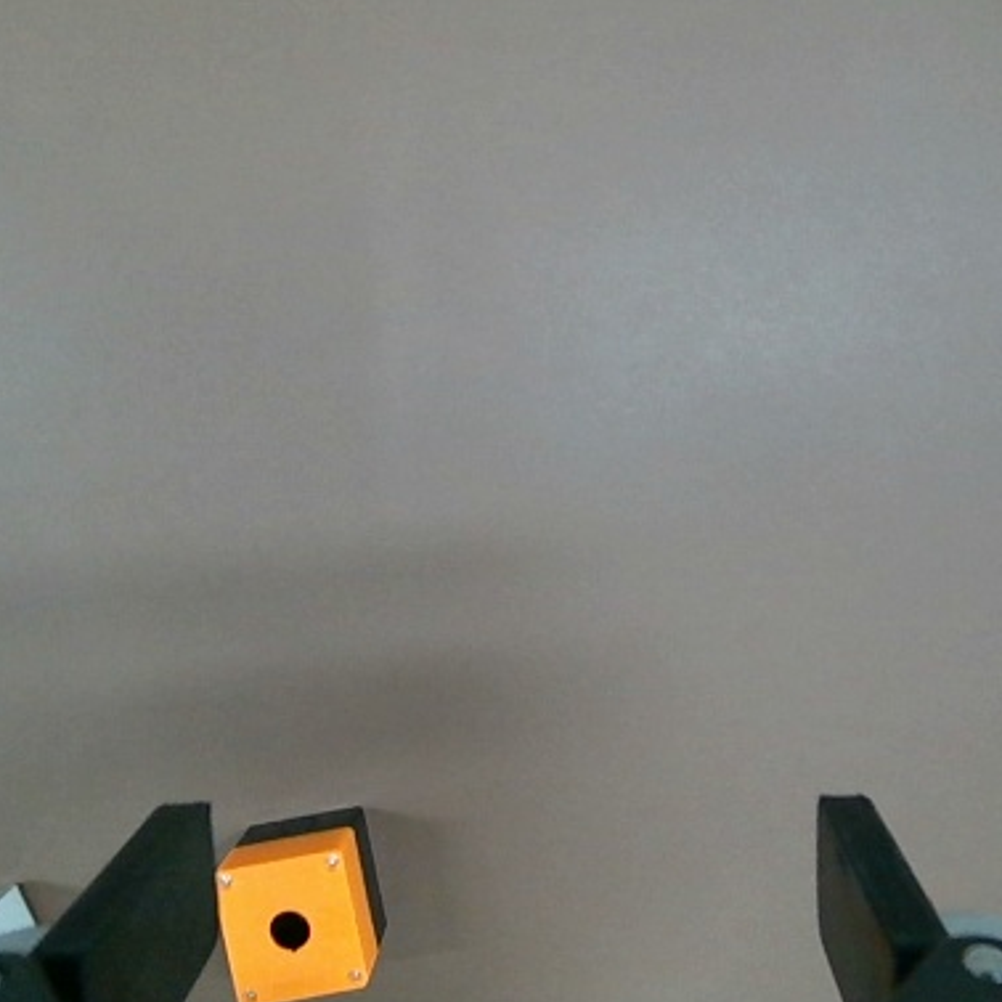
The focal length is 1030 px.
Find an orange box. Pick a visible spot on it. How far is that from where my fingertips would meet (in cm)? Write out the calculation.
Where the fingertips would meet: at (516, 817), depth ≈ 16.4 cm
Orange box: at (298, 884), depth ≈ 55.1 cm
Forward = object depth − fingertip depth = 55.1 − 16.4 = 38.7 cm
Right of the fingertips ≈ -14.4 cm
Down from the fingertips ≈ 17.8 cm
Total distance = √(forward² + right² + down²) = √(38.7² + (-14.4)² + 17.8²) = 45.0 cm
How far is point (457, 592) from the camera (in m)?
0.607
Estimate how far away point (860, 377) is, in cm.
60.4
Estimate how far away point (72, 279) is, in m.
0.594
